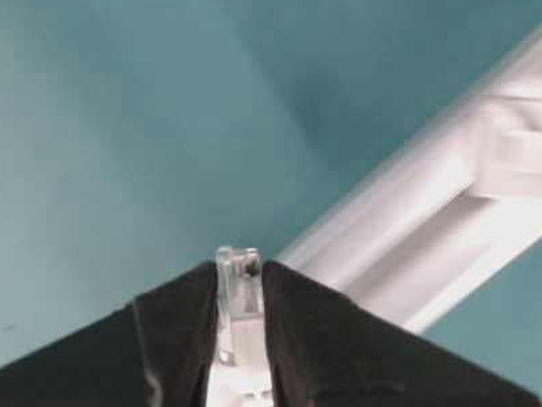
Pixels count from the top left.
Estimate how far from the lens the spot at <474, 390> is. Use mm.
The camera is separated from the spot at <474, 390> by 89 mm.
From where this photo was taken, how far away is the spot at <96, 57> (mm)?
The spot at <96, 57> lies at roughly 217 mm from the camera.
How far back from the lens is the spot at <287, 242> (mm)?
The camera sees the spot at <287, 242> at a depth of 220 mm.
Guess how far the spot at <99, 143> is from the lens. Use mm.
From the viewpoint of this photo, the spot at <99, 143> is 220 mm away.
